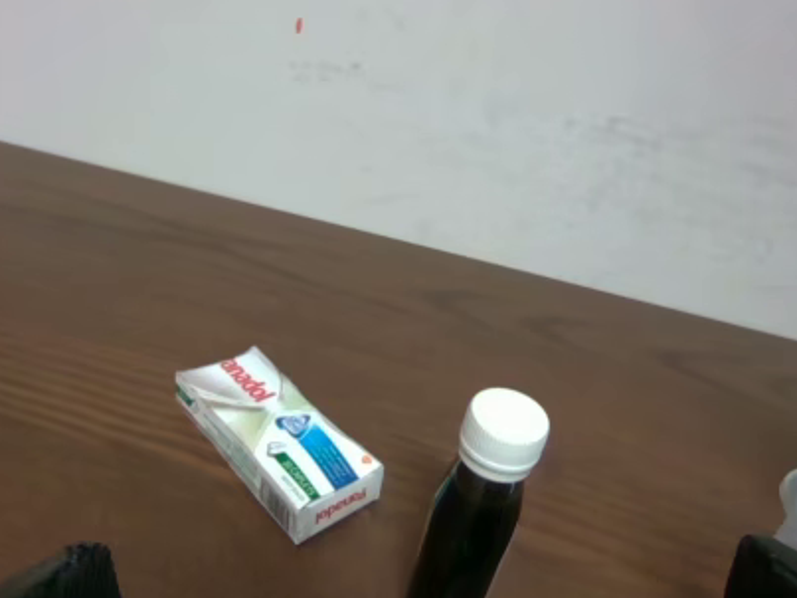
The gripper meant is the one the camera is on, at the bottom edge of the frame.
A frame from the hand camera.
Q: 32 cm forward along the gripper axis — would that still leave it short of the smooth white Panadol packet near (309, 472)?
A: no
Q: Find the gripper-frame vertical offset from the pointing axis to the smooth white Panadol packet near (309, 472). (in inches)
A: 4.3 in down
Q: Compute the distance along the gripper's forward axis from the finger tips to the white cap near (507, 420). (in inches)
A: 4.6 in
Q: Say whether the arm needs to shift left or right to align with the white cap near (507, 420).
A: right
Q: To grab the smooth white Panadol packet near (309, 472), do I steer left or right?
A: left
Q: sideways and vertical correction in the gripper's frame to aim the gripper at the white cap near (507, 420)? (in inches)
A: 1.4 in right, then 1.9 in down
